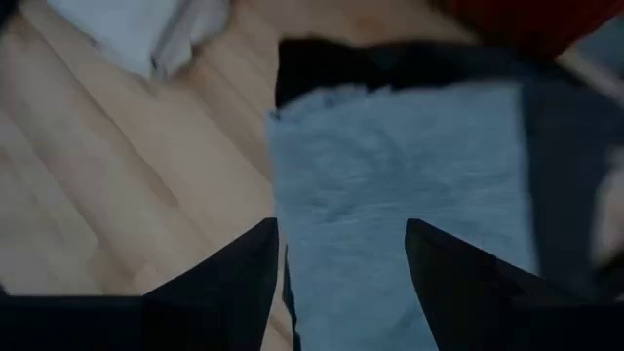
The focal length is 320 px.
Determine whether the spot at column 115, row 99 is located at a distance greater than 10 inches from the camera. yes
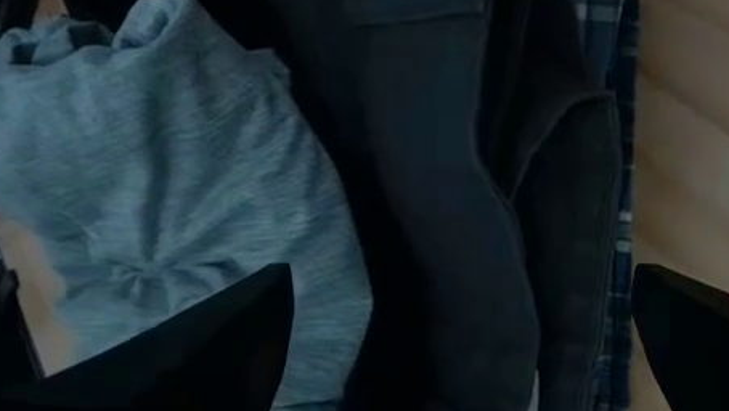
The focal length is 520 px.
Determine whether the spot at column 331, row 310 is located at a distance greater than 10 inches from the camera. no
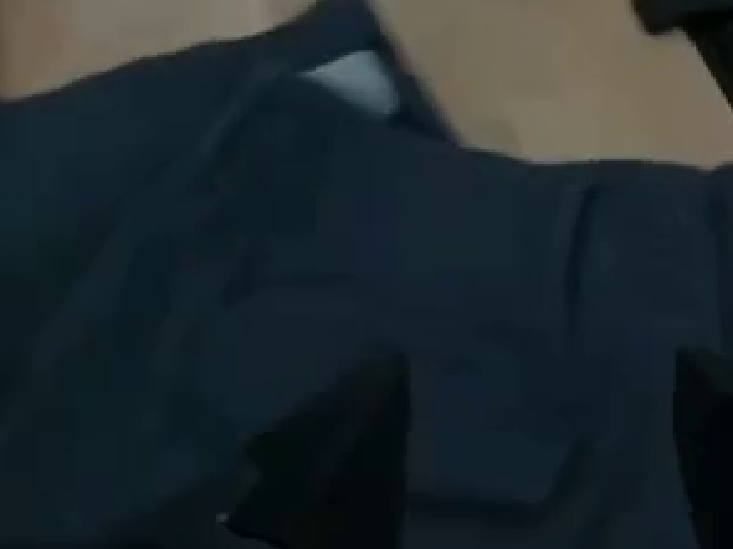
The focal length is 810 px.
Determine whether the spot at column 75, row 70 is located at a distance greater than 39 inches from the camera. no
